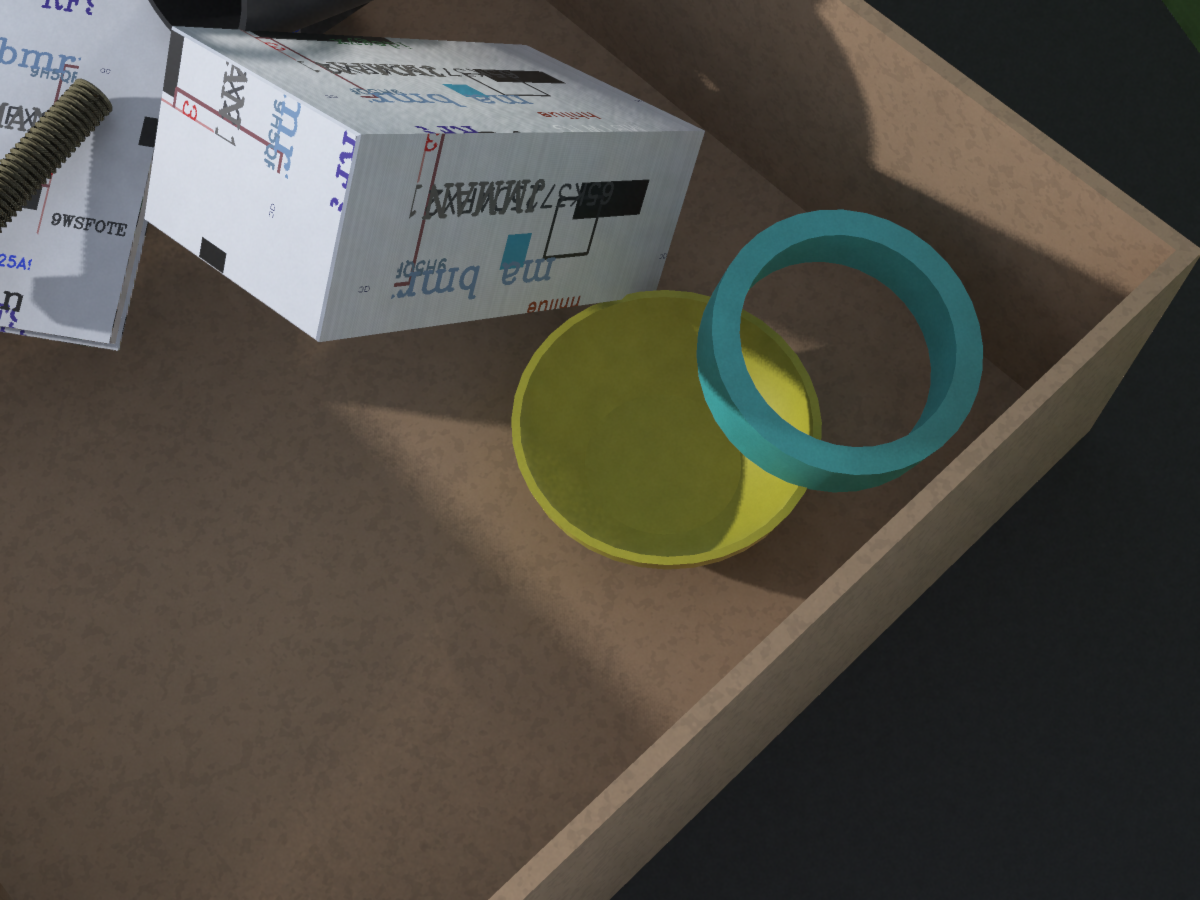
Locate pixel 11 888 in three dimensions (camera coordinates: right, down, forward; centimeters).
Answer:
(-19.3, 14.4, 48.7)

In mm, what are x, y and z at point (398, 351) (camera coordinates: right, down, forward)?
(-78, -38, 578)

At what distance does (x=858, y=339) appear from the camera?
58.0 centimetres

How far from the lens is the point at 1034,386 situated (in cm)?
43.7

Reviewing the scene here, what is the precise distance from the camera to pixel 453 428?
22.17 inches

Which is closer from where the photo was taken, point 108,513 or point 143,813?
point 143,813

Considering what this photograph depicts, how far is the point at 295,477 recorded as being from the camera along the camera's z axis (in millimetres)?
554

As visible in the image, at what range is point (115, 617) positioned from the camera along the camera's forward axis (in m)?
0.529

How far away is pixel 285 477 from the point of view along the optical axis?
55.4cm

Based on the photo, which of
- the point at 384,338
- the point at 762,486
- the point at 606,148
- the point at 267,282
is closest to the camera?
the point at 267,282

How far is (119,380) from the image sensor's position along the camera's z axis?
1.880ft

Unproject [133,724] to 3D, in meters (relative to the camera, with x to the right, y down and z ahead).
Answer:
(-0.161, 0.094, 0.512)

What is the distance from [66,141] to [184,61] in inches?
2.85

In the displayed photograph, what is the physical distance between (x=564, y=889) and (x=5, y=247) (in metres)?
0.294

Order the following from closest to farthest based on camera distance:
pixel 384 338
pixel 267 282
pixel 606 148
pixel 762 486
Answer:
pixel 267 282 → pixel 606 148 → pixel 762 486 → pixel 384 338

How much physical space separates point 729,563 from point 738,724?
114 millimetres

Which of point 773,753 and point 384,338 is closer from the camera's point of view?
point 773,753

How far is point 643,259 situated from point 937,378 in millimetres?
114

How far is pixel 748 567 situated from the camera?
53.7cm

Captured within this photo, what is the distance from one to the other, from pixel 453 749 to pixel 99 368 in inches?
8.17

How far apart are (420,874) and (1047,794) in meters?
0.212

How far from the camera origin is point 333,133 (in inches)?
16.55

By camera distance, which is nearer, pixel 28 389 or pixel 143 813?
pixel 143 813
